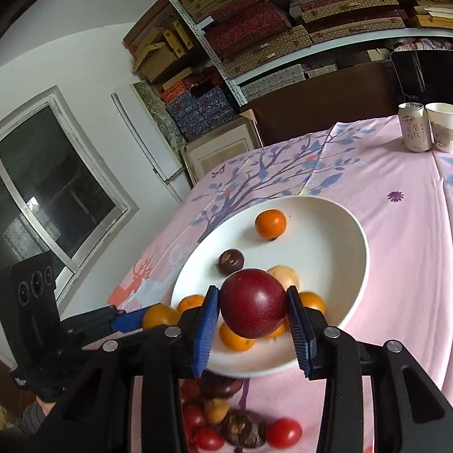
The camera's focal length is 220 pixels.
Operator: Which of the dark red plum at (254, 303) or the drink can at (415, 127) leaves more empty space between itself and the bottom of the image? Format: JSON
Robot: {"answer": "the drink can"}
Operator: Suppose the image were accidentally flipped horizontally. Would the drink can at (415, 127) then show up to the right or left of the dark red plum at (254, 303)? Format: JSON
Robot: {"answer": "left"}
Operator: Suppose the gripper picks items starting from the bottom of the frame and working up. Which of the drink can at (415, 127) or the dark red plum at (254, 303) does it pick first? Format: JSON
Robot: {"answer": "the dark red plum"}
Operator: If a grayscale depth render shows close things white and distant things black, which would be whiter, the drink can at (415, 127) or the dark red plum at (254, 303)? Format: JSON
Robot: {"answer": "the dark red plum"}
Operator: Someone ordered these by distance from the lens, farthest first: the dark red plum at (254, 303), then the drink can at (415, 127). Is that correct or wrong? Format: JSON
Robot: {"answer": "wrong"}
